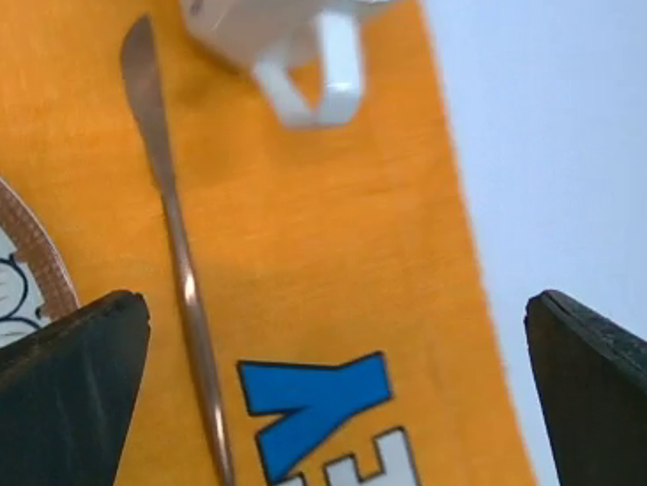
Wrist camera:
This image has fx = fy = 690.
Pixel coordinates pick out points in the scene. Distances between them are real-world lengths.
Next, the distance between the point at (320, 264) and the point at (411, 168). 74 millimetres
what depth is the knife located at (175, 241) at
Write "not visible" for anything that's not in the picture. 299 millimetres
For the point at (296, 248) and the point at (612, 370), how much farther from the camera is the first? 226 millimetres
